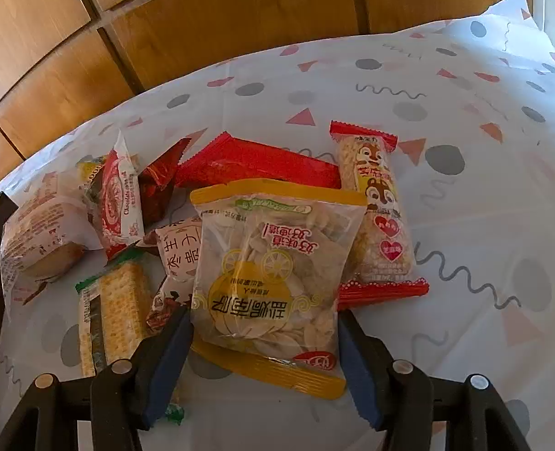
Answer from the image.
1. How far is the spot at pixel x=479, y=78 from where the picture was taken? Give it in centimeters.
22.8 cm.
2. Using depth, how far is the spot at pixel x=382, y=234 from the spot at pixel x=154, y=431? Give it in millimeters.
141 mm.
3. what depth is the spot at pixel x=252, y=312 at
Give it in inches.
4.2 in.
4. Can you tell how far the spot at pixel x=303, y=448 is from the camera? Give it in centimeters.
8.7 cm.
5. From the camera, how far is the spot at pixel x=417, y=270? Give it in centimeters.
12.7 cm.
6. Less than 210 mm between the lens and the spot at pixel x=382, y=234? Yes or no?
Yes.
